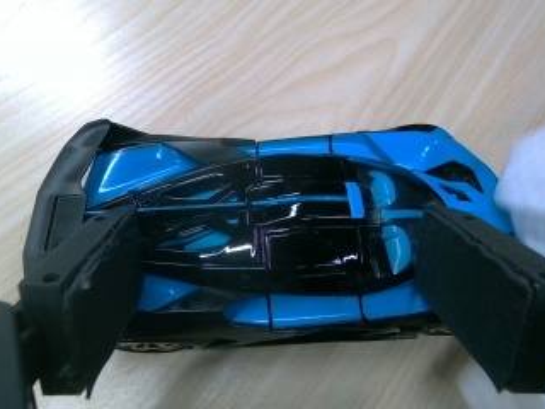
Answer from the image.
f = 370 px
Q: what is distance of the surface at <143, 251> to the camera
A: around 0.090m
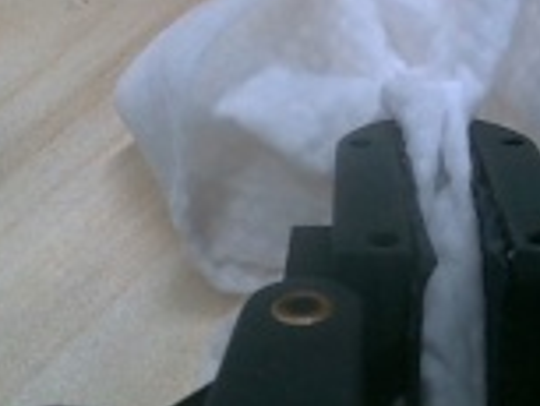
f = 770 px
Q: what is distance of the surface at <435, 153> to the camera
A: around 0.094m
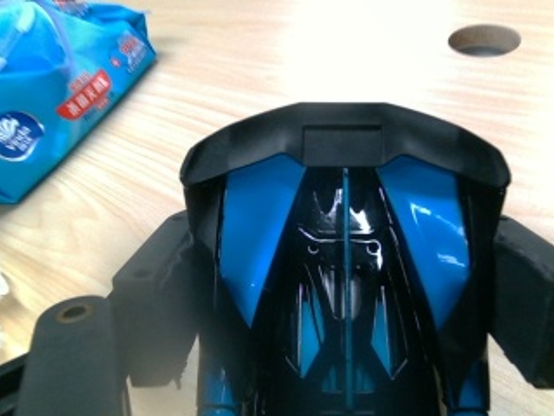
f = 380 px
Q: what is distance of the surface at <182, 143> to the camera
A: around 0.262m
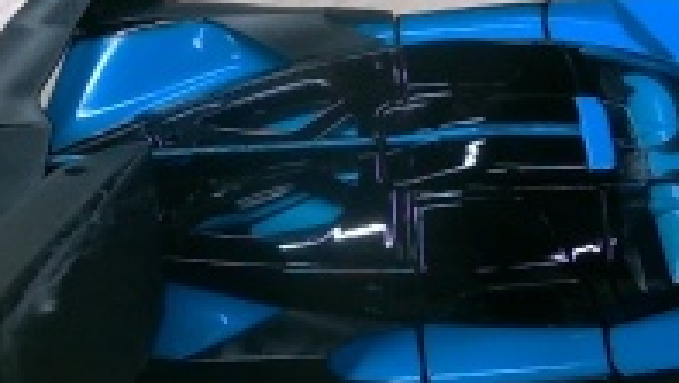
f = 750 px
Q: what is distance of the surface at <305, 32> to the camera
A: around 0.103m
